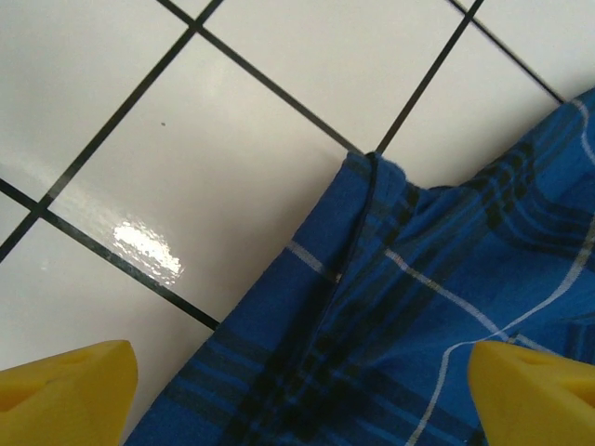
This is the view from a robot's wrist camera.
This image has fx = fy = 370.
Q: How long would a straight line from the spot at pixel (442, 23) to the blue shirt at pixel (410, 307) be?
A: 14.7 centimeters
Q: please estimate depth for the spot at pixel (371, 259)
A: 15.4 centimeters
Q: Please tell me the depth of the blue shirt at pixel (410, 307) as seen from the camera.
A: 15.2 centimeters
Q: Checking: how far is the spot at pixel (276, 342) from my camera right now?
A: 14.2 centimeters
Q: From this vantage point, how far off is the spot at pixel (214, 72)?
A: 16.2 centimeters
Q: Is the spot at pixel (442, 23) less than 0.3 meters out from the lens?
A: yes
